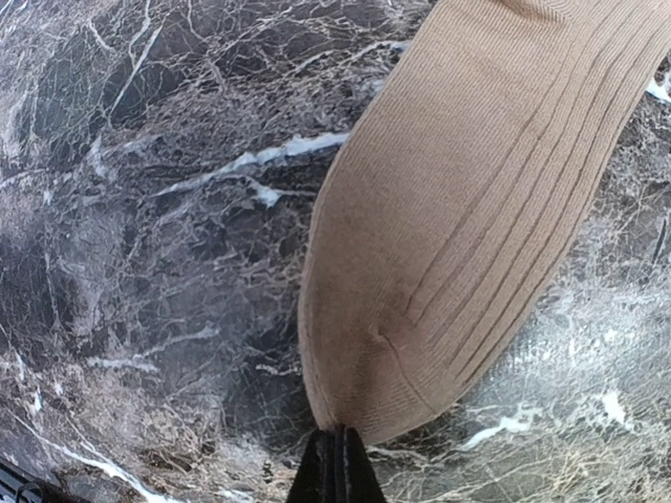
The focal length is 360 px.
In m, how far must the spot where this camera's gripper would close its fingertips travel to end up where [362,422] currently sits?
0.02

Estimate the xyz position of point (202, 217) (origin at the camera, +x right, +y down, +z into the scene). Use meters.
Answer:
(-0.045, -0.013, 0.124)

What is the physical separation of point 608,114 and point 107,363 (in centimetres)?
22.8

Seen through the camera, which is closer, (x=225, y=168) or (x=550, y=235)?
(x=550, y=235)

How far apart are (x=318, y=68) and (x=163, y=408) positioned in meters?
0.15

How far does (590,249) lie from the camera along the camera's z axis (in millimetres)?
98

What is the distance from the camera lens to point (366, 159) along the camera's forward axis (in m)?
0.11

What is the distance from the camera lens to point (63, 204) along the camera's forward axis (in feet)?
0.46

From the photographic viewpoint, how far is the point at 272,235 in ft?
0.39

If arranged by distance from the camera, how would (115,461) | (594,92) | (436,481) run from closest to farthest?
(594,92) → (436,481) → (115,461)

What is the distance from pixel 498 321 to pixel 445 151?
0.186 ft

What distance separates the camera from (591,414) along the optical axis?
0.10m

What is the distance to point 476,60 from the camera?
100 millimetres

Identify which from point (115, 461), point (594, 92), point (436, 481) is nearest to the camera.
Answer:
point (594, 92)

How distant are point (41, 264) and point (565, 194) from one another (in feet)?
0.77

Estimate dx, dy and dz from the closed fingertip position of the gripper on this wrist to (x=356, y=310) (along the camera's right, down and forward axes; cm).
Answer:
(0.7, -3.5, 2.2)

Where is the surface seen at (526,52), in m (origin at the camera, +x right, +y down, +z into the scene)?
(0.068, -0.068, 0.096)

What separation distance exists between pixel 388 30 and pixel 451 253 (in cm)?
7.8

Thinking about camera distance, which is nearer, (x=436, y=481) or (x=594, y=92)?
(x=594, y=92)

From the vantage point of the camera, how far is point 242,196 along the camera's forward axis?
0.12 meters

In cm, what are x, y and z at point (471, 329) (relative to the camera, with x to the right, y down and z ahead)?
(4.6, 2.5, 10.7)

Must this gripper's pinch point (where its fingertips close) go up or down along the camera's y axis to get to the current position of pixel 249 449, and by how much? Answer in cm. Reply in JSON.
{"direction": "down", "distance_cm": 2.5}

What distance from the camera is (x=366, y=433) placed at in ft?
0.37

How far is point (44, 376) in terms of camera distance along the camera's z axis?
0.507 feet

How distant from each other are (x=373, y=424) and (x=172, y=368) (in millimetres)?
82

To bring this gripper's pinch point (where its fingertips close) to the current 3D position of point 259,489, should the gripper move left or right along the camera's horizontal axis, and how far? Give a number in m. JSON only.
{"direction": "left", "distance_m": 0.031}
